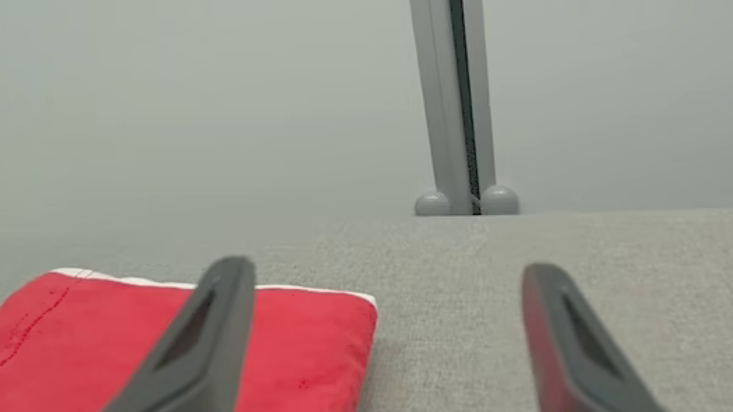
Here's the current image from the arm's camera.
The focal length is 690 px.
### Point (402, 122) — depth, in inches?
About 26.8 in from the camera.

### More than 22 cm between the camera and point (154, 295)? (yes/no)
yes

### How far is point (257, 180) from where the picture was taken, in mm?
Looks like 756 mm.

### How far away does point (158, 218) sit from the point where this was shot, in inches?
That's 32.1 in.

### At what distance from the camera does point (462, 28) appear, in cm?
The depth is 63.7 cm.

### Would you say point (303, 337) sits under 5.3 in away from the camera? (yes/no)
no

